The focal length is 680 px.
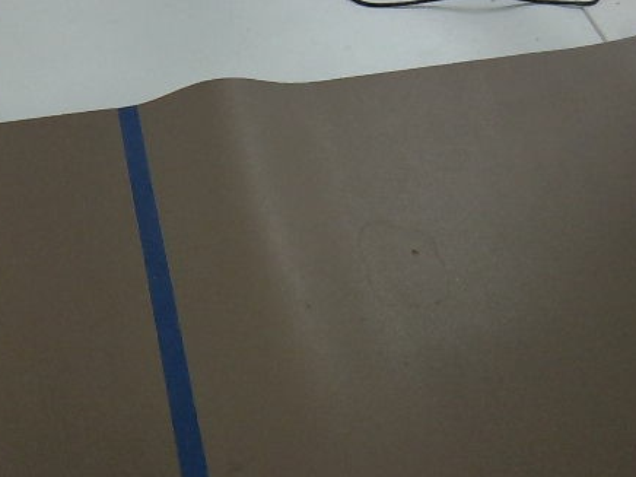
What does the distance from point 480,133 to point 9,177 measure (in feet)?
0.80

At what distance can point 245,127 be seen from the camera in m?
0.35

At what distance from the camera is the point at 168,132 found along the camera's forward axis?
0.35 meters

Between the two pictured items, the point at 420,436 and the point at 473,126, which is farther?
the point at 473,126

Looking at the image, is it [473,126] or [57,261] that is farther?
[473,126]

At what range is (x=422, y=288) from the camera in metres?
0.32

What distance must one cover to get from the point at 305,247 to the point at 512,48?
1.131 feet

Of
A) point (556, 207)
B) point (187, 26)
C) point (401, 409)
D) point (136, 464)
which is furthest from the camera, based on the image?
point (187, 26)

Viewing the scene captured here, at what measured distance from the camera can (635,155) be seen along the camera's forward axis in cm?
37.9

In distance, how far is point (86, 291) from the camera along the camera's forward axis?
0.975ft

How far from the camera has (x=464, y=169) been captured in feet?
1.18

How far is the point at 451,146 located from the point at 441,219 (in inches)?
1.93

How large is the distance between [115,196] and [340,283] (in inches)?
4.55

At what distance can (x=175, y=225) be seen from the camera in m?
0.32

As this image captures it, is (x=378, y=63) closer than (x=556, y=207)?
No

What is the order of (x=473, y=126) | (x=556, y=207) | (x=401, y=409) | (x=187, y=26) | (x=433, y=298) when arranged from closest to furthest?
1. (x=401, y=409)
2. (x=433, y=298)
3. (x=556, y=207)
4. (x=473, y=126)
5. (x=187, y=26)

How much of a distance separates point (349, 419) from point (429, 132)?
167 mm

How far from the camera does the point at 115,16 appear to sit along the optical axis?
537 millimetres

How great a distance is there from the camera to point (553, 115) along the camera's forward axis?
1.270ft

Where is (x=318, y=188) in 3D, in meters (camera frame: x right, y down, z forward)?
(0.000, -0.025, 0.341)

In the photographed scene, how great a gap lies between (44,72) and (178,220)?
0.818 ft

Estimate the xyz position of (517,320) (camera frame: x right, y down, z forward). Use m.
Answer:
(0.092, 0.038, 0.315)

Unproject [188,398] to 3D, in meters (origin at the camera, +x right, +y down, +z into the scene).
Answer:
(-0.053, 0.066, 0.277)
